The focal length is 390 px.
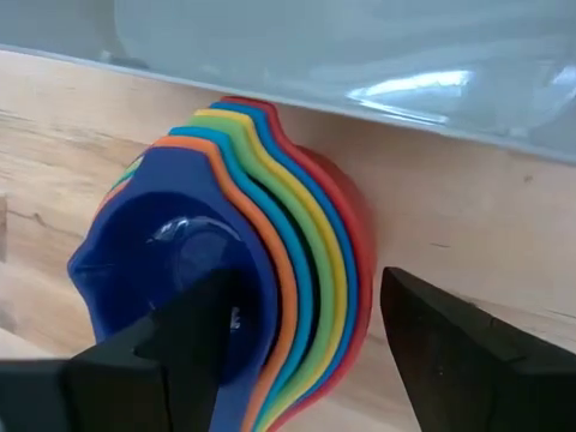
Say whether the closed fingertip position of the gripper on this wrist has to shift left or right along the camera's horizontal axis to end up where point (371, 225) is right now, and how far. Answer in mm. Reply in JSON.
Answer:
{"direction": "right", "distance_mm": 24}

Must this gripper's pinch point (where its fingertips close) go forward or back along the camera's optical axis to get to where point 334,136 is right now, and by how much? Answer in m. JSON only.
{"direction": "forward", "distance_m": 0.037}

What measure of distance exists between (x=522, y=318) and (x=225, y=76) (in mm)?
140

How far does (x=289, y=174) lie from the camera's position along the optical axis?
0.334 feet

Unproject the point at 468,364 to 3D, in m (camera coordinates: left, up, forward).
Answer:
(-0.032, -0.026, 0.069)

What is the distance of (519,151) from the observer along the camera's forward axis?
12.7cm

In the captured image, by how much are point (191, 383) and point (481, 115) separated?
0.117 meters

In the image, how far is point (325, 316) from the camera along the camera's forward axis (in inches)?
4.08

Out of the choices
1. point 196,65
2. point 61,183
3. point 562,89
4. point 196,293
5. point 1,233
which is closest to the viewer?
point 196,293

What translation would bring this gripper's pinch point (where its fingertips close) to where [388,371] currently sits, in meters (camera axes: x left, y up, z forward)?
(-0.033, -0.041, 0.045)

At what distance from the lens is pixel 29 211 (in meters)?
0.210

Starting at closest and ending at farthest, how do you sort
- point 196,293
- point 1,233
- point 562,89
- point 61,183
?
point 196,293
point 562,89
point 61,183
point 1,233

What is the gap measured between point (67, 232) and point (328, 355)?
0.534 ft

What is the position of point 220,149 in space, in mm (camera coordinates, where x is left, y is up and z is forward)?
(18, 17, 101)

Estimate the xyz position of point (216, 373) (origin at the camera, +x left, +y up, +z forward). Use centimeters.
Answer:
(1.6, -3.6, 8.9)

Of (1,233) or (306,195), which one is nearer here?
(306,195)

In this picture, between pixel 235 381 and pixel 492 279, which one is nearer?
pixel 235 381

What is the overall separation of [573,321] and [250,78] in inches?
5.54

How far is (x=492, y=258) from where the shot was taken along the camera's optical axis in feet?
0.443

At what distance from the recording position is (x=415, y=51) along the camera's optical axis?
0.132 metres

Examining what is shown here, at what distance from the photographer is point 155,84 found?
6.67 inches

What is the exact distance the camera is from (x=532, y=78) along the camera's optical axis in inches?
4.83

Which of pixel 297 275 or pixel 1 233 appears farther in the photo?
pixel 1 233

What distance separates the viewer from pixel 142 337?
6.6cm

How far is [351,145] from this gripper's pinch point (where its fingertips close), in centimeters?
6.0

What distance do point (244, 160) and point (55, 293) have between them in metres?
0.173

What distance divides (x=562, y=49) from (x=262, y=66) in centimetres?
9.7
